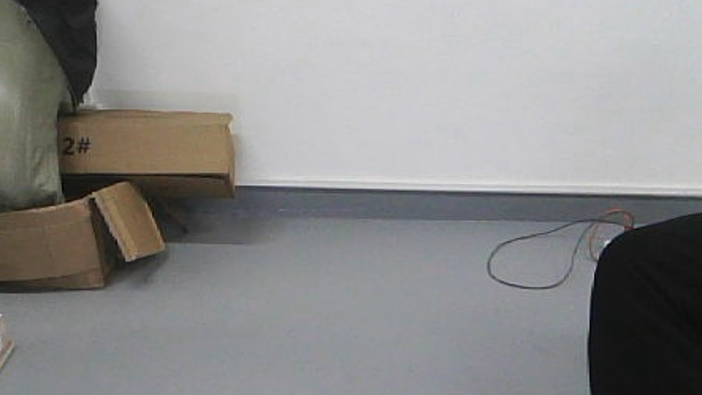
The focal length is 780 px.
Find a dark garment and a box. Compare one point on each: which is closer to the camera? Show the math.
Dark garment: at (688, 284), depth ~ 116.5 cm
Box: at (170, 153), depth ~ 221.6 cm
Compare the depths: 116.5 < 221.6
Closer to the camera: dark garment
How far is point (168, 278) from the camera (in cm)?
220.1
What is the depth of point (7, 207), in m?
1.968
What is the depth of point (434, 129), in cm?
245.9
